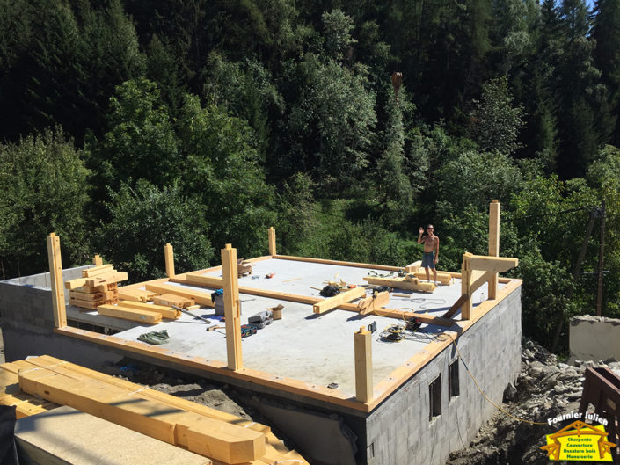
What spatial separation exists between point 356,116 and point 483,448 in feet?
106

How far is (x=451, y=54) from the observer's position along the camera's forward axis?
4878 centimetres

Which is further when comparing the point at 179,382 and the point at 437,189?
the point at 437,189

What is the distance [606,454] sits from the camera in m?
7.32

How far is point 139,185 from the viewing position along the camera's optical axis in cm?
2411

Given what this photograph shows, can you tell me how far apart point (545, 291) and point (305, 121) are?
2595 cm

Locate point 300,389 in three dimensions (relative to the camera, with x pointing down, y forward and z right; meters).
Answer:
(2.35, 7.53, -0.14)

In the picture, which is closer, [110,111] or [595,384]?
[595,384]

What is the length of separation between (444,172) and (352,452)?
2920 cm

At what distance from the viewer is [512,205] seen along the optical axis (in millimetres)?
26688

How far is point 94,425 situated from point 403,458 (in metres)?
4.66

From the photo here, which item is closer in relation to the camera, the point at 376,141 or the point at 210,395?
the point at 210,395

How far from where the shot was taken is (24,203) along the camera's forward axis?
81.4 ft

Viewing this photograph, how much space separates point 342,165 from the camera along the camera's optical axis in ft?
130

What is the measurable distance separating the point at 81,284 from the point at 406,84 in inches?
1663

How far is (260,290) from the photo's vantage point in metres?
13.1

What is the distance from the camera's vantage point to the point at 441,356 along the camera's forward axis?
30.2ft

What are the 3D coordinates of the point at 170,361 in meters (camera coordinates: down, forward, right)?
(2.32, 9.02, -2.50)

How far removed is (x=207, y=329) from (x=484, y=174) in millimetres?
24612

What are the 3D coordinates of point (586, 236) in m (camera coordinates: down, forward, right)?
(0.18, 20.11, 11.03)

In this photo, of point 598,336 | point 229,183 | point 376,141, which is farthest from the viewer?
point 376,141

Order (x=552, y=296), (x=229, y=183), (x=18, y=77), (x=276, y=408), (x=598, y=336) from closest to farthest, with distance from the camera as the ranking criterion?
(x=276, y=408), (x=598, y=336), (x=552, y=296), (x=229, y=183), (x=18, y=77)

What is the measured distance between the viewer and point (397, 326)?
32.4ft
